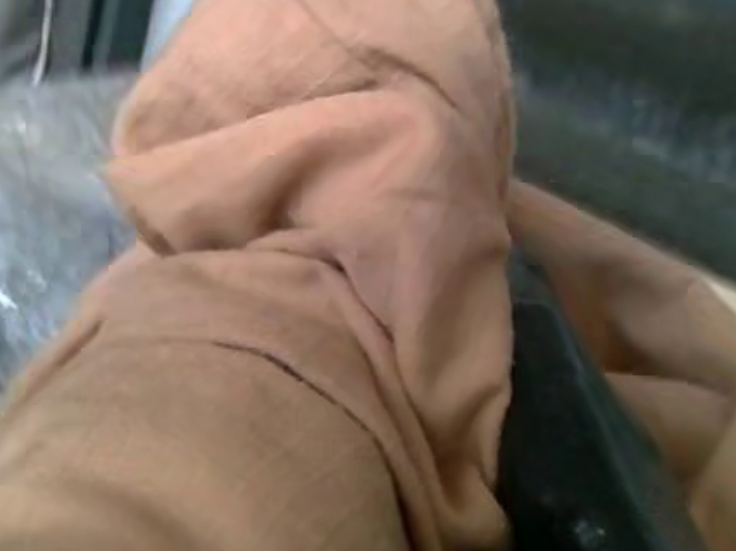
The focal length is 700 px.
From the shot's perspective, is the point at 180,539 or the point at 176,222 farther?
the point at 176,222

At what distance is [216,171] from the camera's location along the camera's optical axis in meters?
0.074

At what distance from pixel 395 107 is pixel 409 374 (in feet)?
0.083

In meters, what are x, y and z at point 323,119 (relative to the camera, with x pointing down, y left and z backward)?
(-0.015, 0.004, -0.068)

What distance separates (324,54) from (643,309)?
0.055 meters

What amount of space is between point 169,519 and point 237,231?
30 mm

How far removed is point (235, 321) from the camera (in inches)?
2.45

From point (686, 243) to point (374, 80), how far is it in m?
0.402

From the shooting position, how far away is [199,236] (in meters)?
0.076

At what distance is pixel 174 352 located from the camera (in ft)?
0.201

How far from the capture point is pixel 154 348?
6.2 cm

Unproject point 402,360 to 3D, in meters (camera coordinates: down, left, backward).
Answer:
(0.007, -0.003, -0.061)

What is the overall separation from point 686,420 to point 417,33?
0.161 ft

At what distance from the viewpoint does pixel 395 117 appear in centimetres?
6.7

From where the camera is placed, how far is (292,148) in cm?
7.0

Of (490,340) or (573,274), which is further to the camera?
(573,274)

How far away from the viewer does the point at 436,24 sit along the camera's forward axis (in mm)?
69

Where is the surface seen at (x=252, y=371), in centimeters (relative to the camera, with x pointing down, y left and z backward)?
(0.8, 1.0, -6.0)

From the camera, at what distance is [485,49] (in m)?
0.076

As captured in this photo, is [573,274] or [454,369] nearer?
[454,369]
